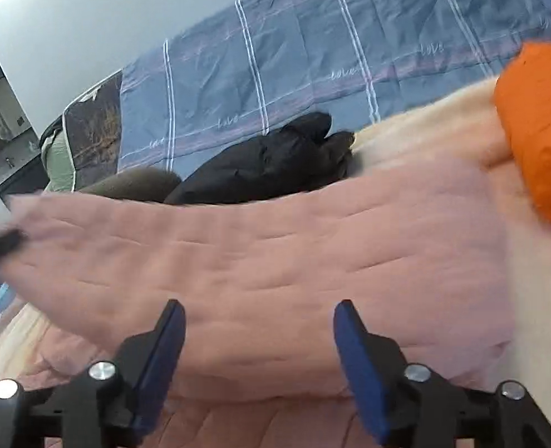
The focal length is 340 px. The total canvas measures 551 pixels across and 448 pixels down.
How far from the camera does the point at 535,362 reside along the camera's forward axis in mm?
133

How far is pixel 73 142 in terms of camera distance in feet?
4.229

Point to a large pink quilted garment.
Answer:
[285,255]

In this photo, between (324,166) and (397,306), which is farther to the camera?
(324,166)

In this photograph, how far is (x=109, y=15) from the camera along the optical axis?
1.101m

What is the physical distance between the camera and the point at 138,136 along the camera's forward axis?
3.512 feet

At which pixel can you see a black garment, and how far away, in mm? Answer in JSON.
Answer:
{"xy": [274, 166], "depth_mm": 345}

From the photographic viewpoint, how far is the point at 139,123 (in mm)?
1076

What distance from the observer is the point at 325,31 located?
0.832 metres

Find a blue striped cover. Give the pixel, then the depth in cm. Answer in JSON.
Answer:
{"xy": [340, 49], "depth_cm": 82.1}

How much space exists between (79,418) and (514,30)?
1003mm

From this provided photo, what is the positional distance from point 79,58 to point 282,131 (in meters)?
1.367

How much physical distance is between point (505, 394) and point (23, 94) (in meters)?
2.087

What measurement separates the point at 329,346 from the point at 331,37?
2.938 feet

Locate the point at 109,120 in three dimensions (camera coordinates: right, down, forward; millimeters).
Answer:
(-645, -407, 1186)

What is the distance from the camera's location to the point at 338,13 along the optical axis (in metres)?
0.813

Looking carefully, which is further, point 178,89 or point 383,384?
point 178,89

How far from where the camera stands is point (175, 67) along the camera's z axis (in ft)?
3.378

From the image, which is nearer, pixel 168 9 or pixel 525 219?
pixel 525 219

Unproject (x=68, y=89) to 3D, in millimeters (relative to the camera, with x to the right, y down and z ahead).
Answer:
(-972, -638, 1316)
